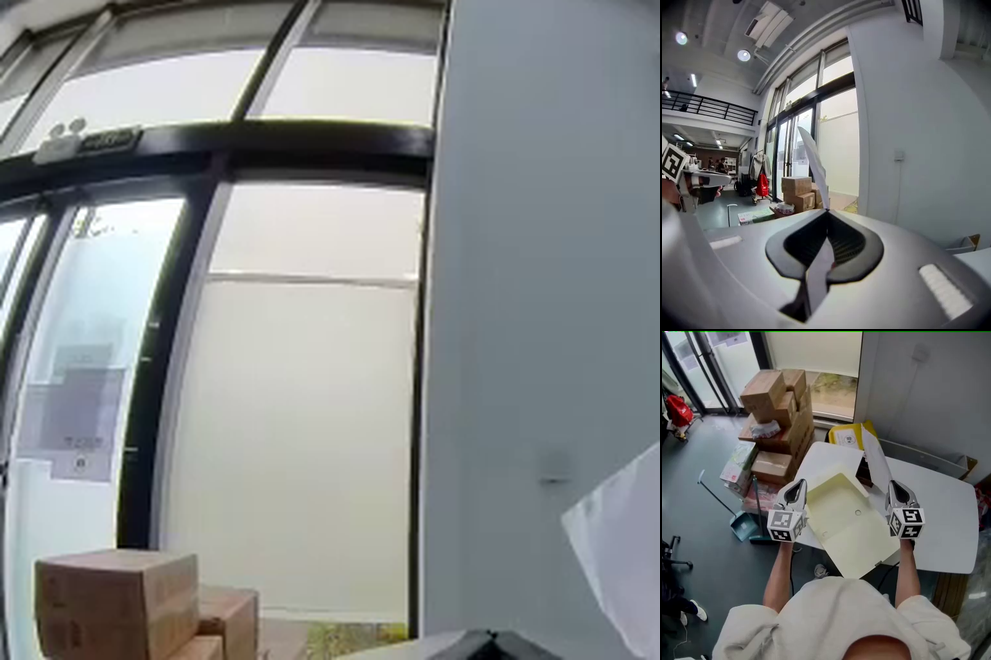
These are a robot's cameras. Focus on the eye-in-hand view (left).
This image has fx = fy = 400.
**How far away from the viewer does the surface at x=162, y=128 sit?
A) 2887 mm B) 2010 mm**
B

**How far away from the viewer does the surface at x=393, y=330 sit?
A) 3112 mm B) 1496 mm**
B

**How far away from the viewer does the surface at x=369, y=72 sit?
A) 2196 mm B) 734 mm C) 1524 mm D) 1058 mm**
A

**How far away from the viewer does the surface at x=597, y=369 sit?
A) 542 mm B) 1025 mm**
B

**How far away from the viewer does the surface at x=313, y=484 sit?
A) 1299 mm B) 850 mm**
A

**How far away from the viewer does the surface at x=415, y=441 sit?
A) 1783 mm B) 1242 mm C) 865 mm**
B

